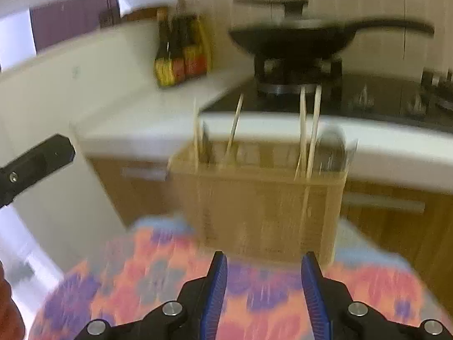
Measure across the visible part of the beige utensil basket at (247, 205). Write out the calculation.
True size ≈ 14.5 cm
Edge pixels: (250, 258), (260, 141)
Size in the image = sqrt((260 - 250)^2 + (258 - 141)^2) = 117 px
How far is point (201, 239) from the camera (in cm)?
34.2
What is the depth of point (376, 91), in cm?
51.1
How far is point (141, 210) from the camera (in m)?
0.638
